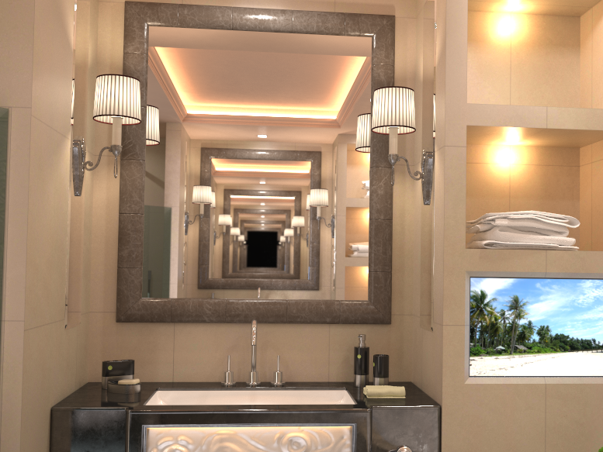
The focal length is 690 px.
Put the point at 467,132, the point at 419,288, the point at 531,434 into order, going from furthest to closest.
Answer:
the point at 419,288
the point at 467,132
the point at 531,434

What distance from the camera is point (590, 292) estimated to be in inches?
97.1

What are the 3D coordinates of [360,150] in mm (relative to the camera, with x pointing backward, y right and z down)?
(-2910, 250, -318)

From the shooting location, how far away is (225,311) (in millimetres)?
2821

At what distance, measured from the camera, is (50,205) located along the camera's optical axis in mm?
2291

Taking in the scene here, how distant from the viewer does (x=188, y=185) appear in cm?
286

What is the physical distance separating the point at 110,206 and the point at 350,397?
1238 millimetres

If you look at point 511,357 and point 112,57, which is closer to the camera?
point 511,357

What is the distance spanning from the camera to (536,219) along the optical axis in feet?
8.06

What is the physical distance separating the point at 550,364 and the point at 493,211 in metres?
0.69

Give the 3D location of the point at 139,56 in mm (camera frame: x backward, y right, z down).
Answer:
(-2860, -661, -694)

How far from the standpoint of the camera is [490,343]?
2.44 m

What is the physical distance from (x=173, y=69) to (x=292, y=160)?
617mm

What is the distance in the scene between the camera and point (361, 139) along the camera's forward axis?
2911mm

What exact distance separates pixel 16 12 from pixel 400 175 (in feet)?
5.17

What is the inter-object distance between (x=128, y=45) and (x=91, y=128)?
1.23 ft

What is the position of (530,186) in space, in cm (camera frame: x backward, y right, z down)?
(-284, 96, -17)

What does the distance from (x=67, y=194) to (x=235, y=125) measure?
751mm

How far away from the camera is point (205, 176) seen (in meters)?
2.87

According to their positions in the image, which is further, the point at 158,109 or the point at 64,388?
the point at 158,109

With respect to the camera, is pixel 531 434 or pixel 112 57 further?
pixel 112 57

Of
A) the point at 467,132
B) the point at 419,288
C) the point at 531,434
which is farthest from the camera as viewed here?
the point at 419,288

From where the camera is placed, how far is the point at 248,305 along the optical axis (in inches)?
111
